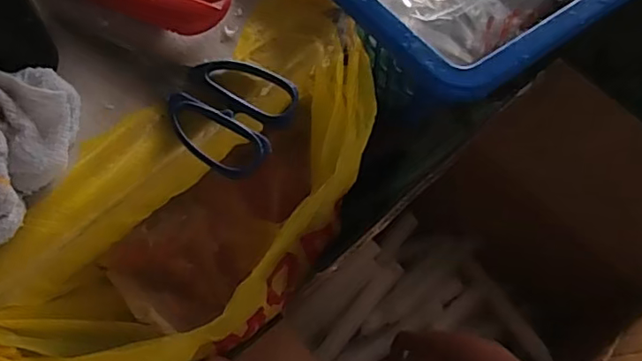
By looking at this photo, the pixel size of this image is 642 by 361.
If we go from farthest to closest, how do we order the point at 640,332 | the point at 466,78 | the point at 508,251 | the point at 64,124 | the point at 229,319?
the point at 508,251 > the point at 640,332 > the point at 229,319 > the point at 466,78 > the point at 64,124

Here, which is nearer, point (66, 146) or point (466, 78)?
point (66, 146)

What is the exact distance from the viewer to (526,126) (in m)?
0.82

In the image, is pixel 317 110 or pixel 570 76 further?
pixel 570 76

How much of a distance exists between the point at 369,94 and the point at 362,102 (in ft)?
0.04

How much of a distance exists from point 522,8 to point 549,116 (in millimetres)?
330

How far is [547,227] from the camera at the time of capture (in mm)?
814

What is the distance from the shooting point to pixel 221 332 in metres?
0.42

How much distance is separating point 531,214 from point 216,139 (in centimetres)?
57.8

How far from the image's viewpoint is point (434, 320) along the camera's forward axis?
2.365 ft

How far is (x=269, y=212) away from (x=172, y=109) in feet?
0.50

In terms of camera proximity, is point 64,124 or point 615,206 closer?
point 64,124

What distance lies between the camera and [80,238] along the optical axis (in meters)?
0.33

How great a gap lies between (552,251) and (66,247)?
673mm

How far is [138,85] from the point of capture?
1.196 ft

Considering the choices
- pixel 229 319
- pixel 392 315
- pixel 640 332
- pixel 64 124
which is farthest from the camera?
pixel 392 315

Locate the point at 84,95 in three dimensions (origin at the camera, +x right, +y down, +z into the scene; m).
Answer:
(-0.161, -0.057, 0.355)

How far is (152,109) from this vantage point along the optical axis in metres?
0.36

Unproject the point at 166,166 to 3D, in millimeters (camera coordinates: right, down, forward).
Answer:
(-103, -9, 355)

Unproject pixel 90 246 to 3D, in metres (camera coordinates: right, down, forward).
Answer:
(-0.151, 0.043, 0.347)

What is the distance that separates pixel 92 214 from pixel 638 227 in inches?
25.48

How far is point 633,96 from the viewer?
1.30 meters

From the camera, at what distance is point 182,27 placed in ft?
1.24
